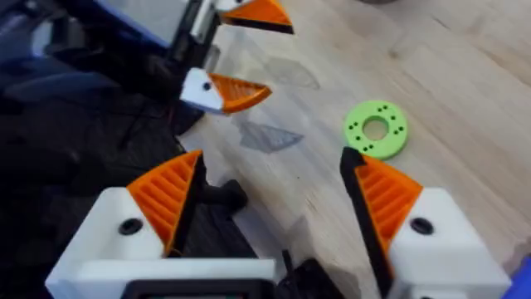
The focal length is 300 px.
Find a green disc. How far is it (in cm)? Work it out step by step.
Location: (382, 111)
Edges: (346, 118), (407, 138)
Apparent size = sqrt((407 - 346)^2 + (138 - 118)^2) = 64 px
Physical size ≈ 8.8 cm
Distance = focal length * physical size / apparent size = 300 * 8.8 / 64 = 41.2 cm
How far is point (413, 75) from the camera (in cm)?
46.0
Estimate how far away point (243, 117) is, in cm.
52.0
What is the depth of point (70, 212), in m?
1.634
